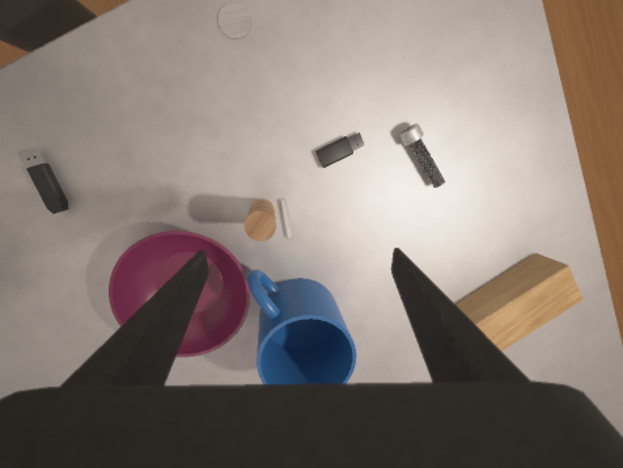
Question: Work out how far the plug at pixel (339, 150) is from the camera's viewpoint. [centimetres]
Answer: 29.1 centimetres

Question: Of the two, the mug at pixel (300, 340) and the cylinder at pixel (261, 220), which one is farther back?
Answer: the mug

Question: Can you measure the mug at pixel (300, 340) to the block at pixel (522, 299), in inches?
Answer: 8.5 inches

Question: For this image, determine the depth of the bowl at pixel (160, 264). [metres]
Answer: 0.298 metres

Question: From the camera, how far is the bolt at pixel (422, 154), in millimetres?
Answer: 294 millimetres

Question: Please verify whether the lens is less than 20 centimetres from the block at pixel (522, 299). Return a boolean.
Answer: false

